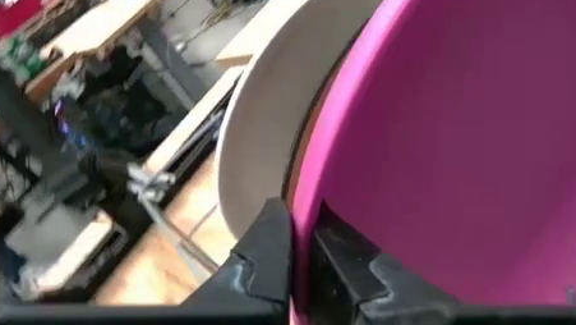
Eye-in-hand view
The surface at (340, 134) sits 0.088m from the camera.
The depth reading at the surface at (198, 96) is 2.448m.
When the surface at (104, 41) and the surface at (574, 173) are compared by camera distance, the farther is the surface at (104, 41).
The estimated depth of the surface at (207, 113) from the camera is 0.840m.
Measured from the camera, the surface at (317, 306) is 0.086m away.
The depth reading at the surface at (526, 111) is 0.141m.
